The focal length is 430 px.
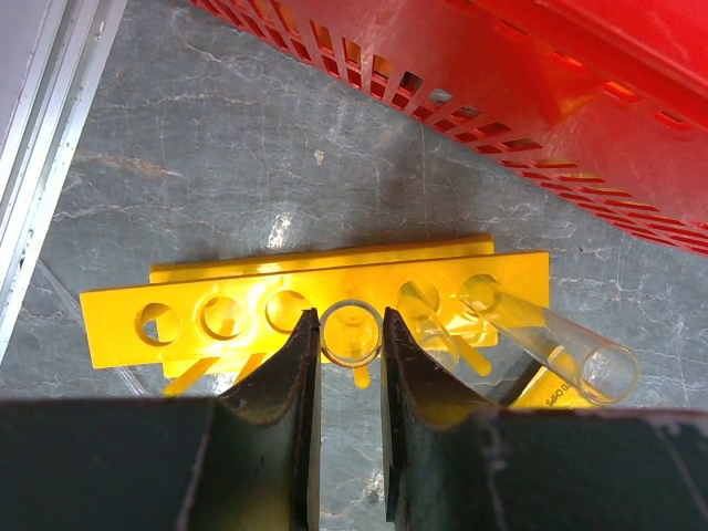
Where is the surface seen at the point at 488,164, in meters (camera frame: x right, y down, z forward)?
(0.088, -0.071, 0.298)

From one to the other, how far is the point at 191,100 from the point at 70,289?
0.15 metres

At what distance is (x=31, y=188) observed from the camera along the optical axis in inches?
11.71

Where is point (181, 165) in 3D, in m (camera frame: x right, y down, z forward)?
(-0.119, -0.068, 0.288)

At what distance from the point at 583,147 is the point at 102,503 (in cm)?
17.9

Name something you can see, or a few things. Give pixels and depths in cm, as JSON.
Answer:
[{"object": "yellow rack", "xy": [222, 315], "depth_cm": 21.5}]

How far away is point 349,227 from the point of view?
298mm

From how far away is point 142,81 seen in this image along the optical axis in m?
0.28

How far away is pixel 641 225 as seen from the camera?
0.24 meters

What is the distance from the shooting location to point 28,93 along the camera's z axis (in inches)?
12.17

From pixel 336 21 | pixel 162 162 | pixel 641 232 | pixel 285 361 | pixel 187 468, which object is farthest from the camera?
pixel 162 162

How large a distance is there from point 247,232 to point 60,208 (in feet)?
0.41

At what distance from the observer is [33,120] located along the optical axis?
30.6cm

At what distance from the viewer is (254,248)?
0.30m

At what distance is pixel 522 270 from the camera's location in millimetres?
214

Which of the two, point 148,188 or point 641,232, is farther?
point 148,188

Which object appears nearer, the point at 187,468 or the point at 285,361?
the point at 187,468

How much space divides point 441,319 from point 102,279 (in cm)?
23.2
